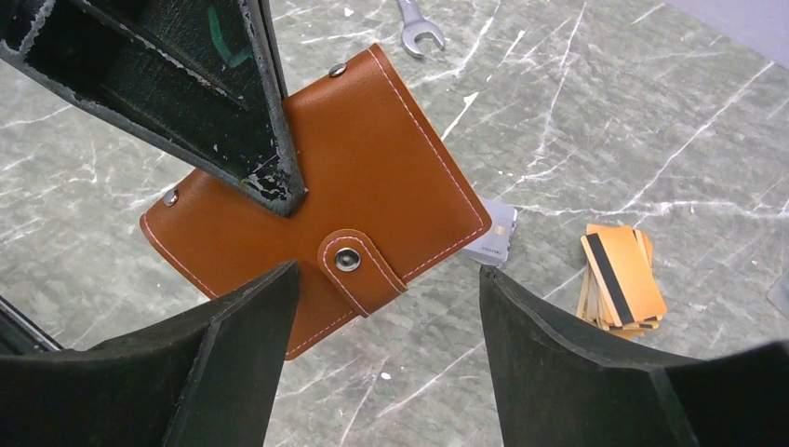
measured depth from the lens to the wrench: 46.1 centimeters
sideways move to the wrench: right: 2.3 centimeters
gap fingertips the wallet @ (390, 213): 2.2 centimeters
